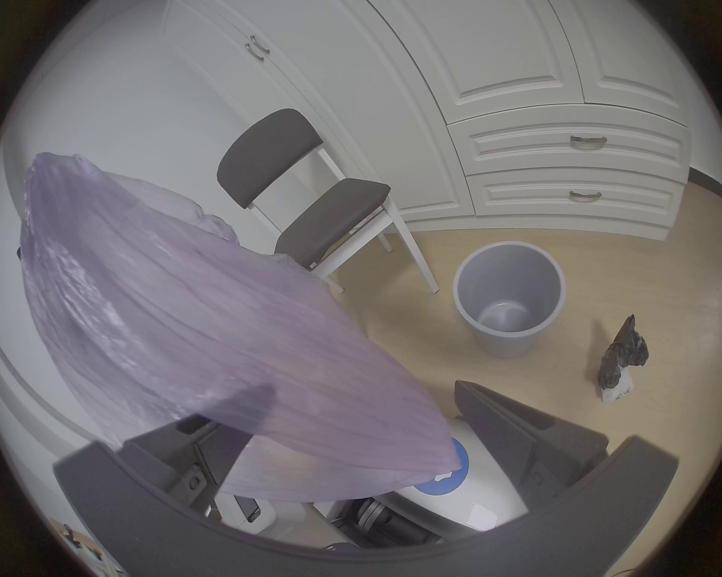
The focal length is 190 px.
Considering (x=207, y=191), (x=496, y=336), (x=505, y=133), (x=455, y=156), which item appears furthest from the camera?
(x=207, y=191)

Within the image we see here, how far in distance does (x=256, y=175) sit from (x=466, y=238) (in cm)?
85.4

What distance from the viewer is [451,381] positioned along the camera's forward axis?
0.498m

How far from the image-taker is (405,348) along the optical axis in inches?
25.28

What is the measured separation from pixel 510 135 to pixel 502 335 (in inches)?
21.09

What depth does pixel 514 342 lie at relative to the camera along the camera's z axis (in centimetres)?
30.1

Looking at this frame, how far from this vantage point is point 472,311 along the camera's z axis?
484mm

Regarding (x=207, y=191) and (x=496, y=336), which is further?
(x=207, y=191)

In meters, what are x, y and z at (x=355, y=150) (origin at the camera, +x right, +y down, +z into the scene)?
(-0.023, -0.544, 0.669)

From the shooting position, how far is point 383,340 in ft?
2.334

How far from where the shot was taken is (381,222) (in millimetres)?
472

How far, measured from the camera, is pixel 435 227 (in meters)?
0.858

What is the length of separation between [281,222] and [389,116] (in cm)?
87.9

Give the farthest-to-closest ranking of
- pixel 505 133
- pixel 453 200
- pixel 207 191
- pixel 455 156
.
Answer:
pixel 207 191 → pixel 453 200 → pixel 455 156 → pixel 505 133

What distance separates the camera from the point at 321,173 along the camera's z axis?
33.63 inches

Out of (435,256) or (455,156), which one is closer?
(455,156)

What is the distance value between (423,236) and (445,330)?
1.643 ft

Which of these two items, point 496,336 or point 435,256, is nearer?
point 496,336

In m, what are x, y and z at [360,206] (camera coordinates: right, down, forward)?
(-0.001, -0.187, 0.423)

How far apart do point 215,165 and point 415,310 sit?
1177mm

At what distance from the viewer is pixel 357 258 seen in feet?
3.639

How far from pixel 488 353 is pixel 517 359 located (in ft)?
0.267

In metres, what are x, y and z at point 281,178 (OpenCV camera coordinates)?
(-0.477, -0.661, 1.020)
